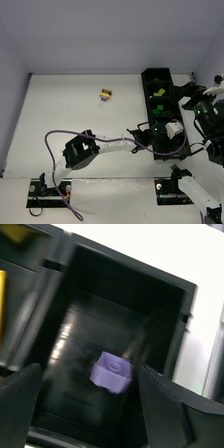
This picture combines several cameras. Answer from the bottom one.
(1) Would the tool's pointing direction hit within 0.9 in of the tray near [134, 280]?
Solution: No
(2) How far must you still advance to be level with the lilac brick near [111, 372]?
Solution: Around 2.4 cm forward.
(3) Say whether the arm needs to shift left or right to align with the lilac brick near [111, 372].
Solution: Confirmed: right.
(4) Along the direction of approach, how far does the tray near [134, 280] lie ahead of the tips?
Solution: Around 7.7 cm forward.
